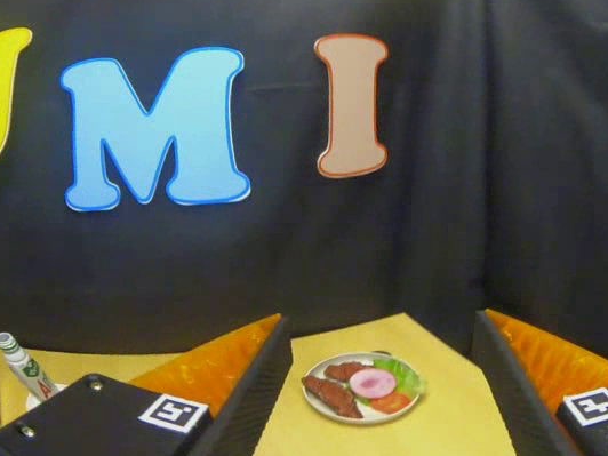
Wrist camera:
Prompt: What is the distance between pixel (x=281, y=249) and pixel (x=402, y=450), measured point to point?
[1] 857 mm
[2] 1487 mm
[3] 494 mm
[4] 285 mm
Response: 3

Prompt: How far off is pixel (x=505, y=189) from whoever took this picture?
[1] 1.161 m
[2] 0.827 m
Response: 2

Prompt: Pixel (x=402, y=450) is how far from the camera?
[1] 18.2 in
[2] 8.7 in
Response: 1

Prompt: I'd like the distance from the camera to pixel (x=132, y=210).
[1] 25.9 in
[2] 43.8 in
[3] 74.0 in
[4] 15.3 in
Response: 1

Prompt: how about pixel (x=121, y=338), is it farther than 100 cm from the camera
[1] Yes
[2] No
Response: 2

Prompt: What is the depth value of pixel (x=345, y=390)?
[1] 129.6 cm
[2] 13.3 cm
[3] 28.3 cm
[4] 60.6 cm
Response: 4

